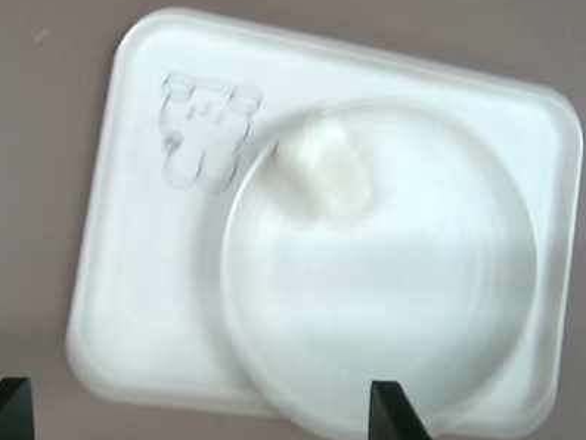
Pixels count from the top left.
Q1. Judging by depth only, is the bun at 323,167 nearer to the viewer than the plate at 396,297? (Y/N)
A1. Y.

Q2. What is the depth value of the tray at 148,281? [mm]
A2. About 327 mm.

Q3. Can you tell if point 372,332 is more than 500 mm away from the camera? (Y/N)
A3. N.

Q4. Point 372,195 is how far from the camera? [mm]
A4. About 365 mm.

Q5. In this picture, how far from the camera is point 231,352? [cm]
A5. About 34.1 cm.

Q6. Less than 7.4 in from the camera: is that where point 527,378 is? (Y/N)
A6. N.

